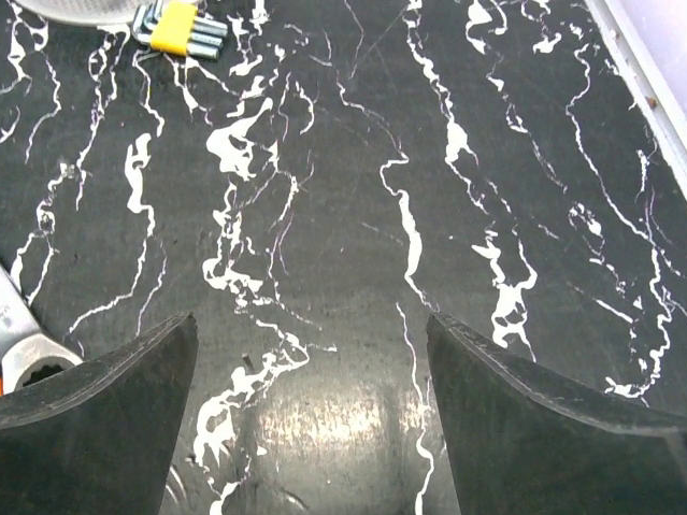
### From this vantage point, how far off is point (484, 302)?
224 millimeters

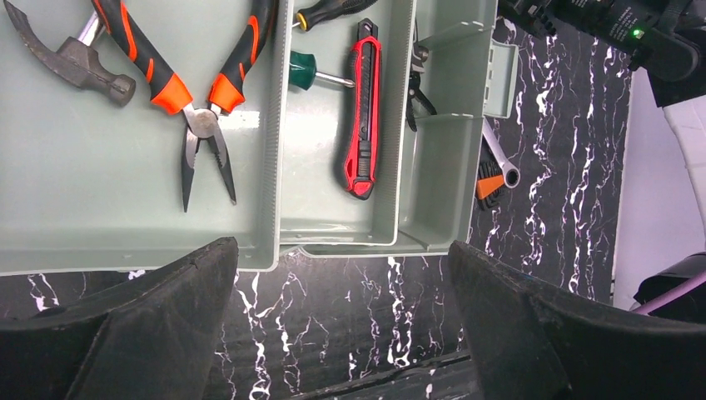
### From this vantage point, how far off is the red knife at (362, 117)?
327 millimeters

